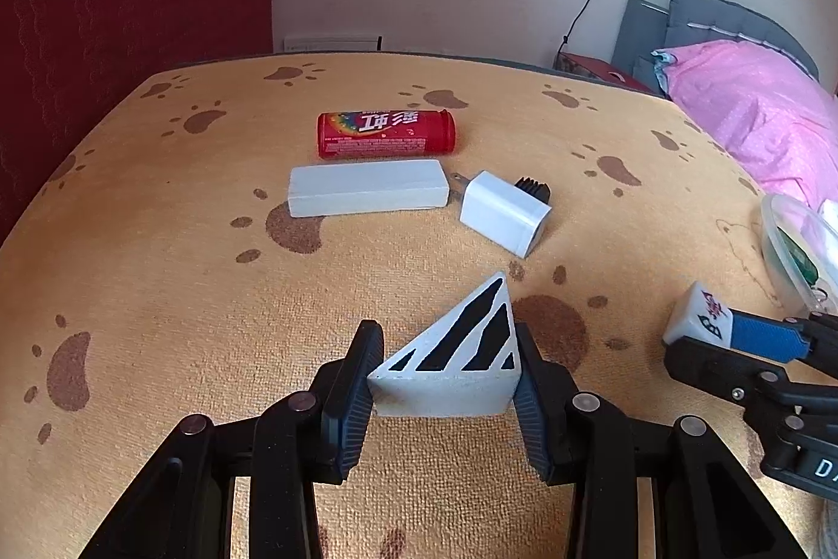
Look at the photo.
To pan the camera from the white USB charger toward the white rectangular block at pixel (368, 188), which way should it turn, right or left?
Left
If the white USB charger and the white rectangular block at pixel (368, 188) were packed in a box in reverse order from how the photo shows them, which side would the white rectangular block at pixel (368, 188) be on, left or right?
Right
